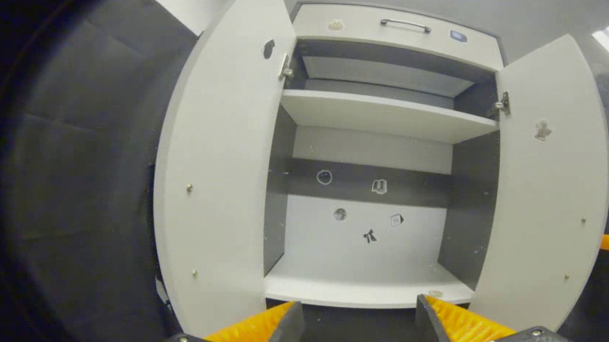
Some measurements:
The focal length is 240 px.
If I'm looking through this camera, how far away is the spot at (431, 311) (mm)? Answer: 97 mm
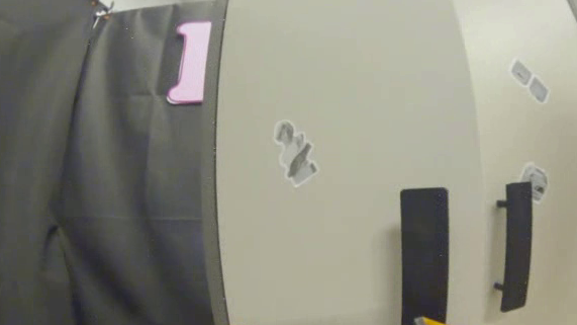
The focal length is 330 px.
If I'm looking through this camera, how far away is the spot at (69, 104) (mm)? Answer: 856 mm
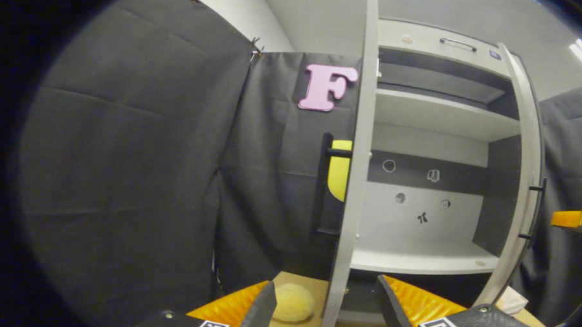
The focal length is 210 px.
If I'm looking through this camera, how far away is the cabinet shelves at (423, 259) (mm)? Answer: 423 mm
